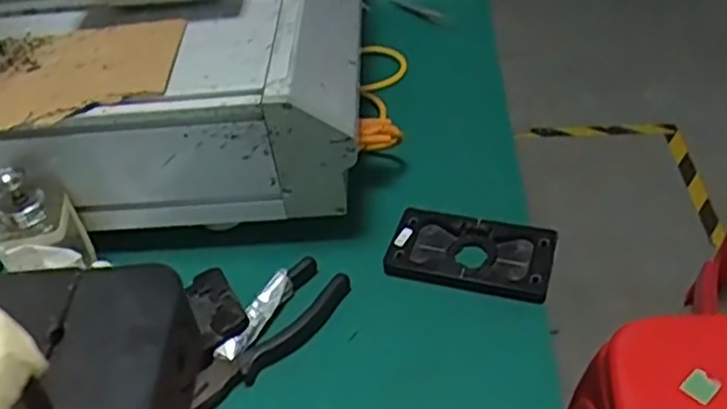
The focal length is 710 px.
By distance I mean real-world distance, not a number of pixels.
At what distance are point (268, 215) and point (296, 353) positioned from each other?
127 mm

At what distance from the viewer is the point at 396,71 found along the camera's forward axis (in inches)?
31.20

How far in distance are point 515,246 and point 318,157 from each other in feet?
0.579

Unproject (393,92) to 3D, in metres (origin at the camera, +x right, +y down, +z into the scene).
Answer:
(0.044, -0.163, 1.042)

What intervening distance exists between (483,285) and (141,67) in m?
0.314

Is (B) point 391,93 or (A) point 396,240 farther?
(B) point 391,93

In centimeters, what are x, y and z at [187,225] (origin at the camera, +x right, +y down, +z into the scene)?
(-15.4, 1.8, 62.3)

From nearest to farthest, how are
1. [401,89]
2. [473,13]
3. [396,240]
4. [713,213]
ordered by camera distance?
[396,240]
[473,13]
[401,89]
[713,213]

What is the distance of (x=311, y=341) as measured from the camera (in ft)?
1.751

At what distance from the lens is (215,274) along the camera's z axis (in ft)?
1.872

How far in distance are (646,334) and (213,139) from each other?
1.799ft

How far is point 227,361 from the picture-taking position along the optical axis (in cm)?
51.4

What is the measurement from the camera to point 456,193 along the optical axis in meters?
1.065

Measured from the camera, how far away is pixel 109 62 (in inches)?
22.31

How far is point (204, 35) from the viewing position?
0.588 m

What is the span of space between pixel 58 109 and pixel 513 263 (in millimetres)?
365

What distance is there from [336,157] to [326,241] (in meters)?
0.090

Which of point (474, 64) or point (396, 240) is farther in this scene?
point (474, 64)

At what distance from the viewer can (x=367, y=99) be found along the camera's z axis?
2.416ft

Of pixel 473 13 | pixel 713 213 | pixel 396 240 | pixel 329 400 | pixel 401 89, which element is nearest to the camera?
pixel 329 400

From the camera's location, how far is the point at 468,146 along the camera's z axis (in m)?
0.975

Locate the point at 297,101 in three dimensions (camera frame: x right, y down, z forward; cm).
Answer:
(-4.8, -7.4, 51.6)
